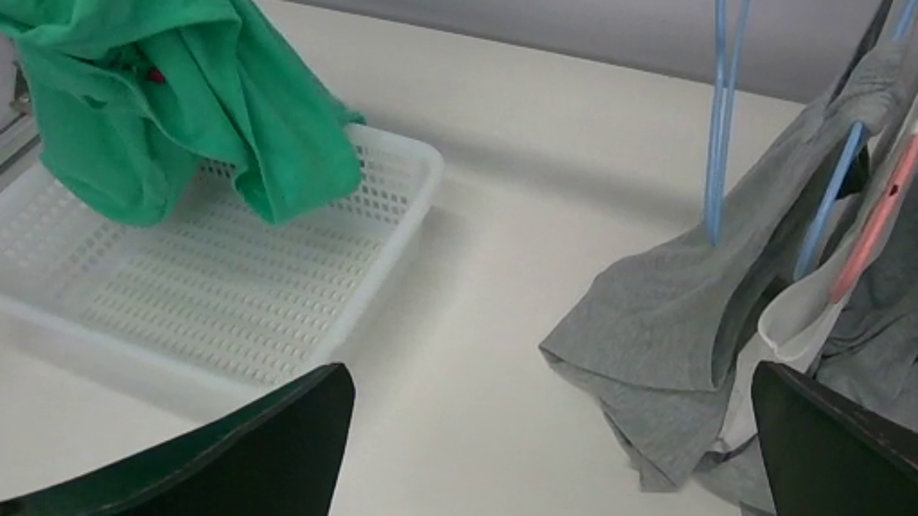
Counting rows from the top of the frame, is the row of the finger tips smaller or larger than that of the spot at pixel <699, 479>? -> The row number is smaller for the finger tips.
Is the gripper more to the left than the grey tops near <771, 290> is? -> Yes
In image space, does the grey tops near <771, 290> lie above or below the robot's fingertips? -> In the frame, the grey tops near <771, 290> is above the robot's fingertips.
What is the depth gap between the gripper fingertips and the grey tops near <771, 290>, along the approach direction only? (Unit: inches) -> Something like 7.4 inches.
